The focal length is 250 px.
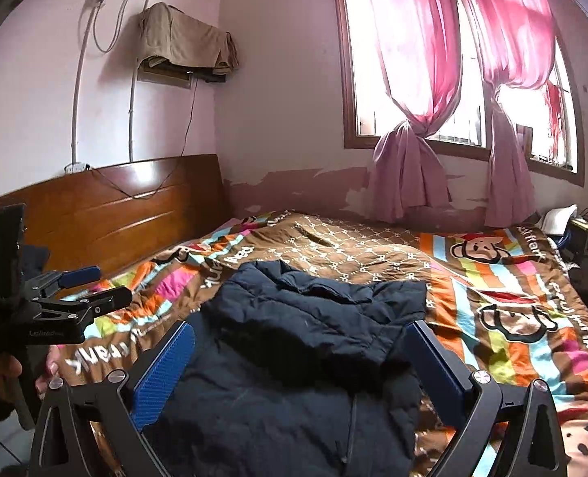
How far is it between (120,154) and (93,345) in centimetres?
94.0

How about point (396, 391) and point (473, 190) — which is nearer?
point (396, 391)

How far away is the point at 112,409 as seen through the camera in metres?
0.047

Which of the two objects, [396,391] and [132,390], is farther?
[396,391]

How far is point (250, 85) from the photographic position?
145.2 cm

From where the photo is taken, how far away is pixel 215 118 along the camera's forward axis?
1601 mm

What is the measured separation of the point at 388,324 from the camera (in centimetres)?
46.9

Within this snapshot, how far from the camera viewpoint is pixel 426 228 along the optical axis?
4.221ft

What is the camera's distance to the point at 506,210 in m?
1.017

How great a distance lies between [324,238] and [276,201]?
0.613 meters

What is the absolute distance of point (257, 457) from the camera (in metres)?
0.227

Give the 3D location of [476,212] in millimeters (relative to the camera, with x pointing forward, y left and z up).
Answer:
(1161, -1053, 167)

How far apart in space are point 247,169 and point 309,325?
137.8 cm

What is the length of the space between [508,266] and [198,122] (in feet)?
6.361

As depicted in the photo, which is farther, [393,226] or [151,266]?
[393,226]

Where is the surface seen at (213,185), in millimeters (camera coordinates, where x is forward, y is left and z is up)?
(1562, 530, 355)

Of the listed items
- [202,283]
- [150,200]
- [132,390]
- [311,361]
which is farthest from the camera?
[150,200]

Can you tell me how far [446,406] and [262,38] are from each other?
1.919m

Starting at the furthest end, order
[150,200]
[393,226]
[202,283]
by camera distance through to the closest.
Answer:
[393,226] → [150,200] → [202,283]

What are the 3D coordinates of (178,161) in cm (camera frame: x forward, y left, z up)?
(128.6, 66.0, 44.7)

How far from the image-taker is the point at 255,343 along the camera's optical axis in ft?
1.499

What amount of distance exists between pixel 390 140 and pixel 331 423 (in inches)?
52.46

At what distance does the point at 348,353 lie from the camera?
0.395m
